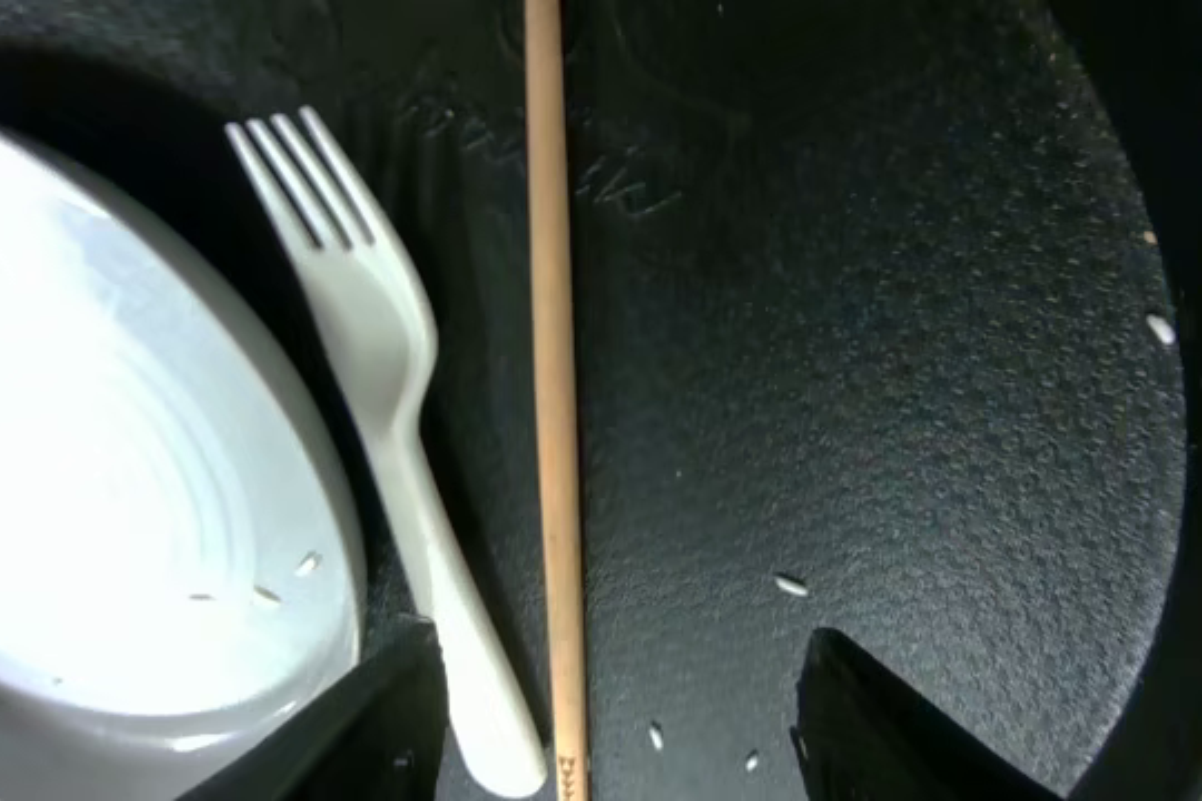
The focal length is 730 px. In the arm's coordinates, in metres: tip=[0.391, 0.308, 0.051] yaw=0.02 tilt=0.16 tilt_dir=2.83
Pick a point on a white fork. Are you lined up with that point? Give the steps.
White fork: at (343, 245)
Where the gripper would land: (664, 469)
Error right in the image ≈ -0.060 m
Error up in the image ≈ 0.044 m
Image right, in the arm's axes = (cos(yaw), sin(yaw)) = (cos(0.02), sin(0.02)) = (1.000, 0.020)
Image up, in the arm's axes = (-sin(yaw), cos(yaw)) = (-0.020, 1.000)
Move = error right · image right + error up · image up = -0.060 · (1.000, 0.020) + 0.044 · (-0.020, 1.000) = (-0.061, 0.043) m
New position = tip + move = (0.391, 0.308) + (-0.061, 0.043) = (0.330, 0.351) m
Distance to move = √((-0.061)² + 0.043²) = 0.075 m
Lined up (within 0.02 m)? 0.075 ≥ 0.02, so no
